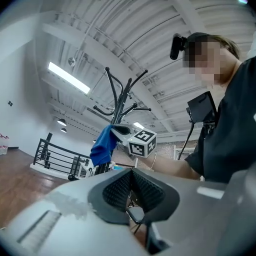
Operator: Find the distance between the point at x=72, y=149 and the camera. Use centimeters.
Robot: about 559.3 cm
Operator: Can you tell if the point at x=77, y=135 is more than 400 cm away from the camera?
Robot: yes
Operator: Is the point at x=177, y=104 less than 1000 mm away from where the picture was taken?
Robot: no
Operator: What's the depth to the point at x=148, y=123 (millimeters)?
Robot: about 3464 mm
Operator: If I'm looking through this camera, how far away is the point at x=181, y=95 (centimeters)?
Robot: about 171.6 cm
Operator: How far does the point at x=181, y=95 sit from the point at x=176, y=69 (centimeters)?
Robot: about 75.5 cm
